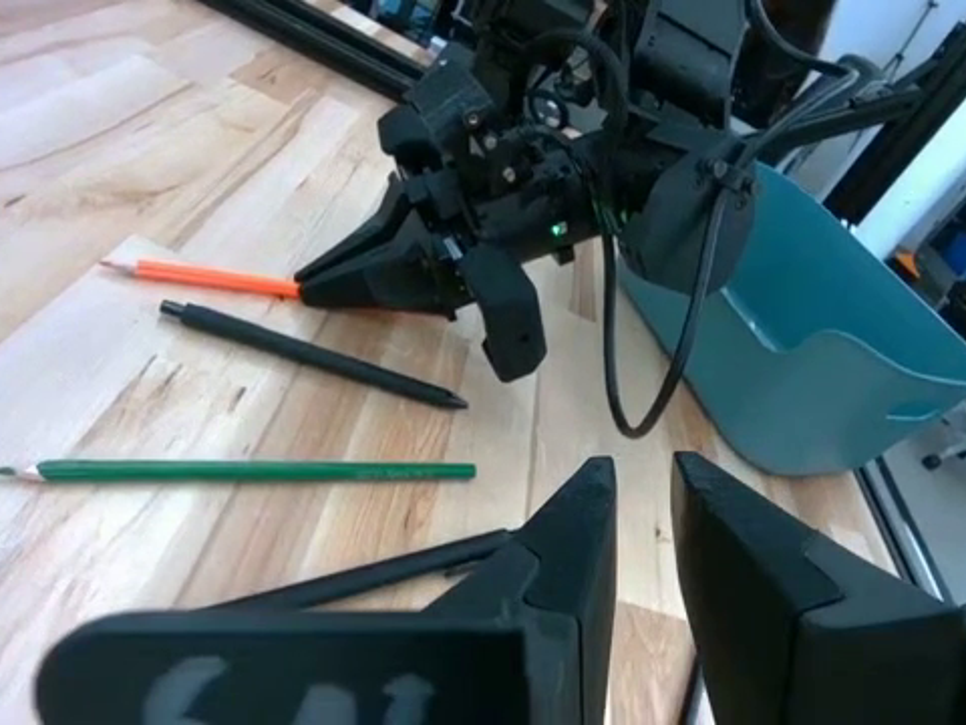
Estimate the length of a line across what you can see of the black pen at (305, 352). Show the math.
True span ≈ 14.6 cm
Edge pixels: (161, 305), (465, 406)
Span in pixels = √((465 − 161)² + (406 − 305)²) = 320 px
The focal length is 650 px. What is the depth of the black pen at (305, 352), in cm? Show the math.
Depth = focal length × true span / span in pixels = 650 × 14.6 / 320 = 29.7 cm
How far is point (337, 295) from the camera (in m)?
0.339
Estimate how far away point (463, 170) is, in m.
0.318
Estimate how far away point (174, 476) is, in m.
0.240
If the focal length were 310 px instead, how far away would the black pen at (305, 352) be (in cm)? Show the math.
Depth = focal length × true span / span in pixels = 310 × 14.6 / 320 = 14.1 cm
